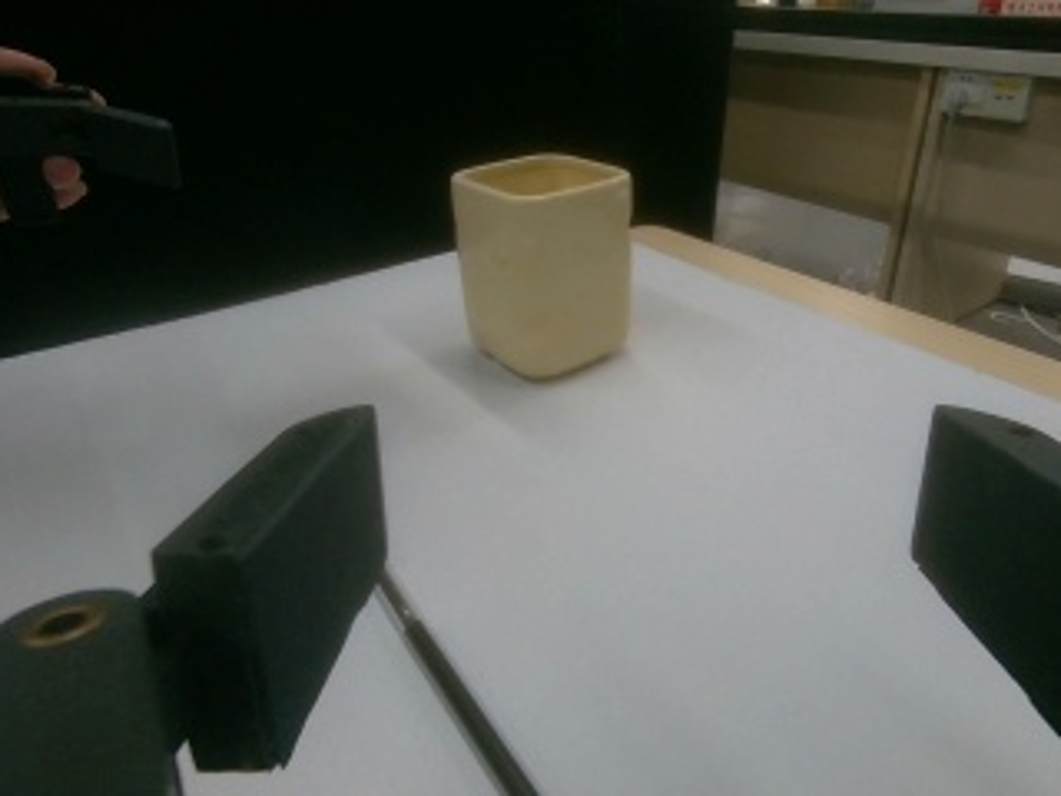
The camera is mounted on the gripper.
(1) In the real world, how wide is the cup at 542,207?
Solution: ~95 mm
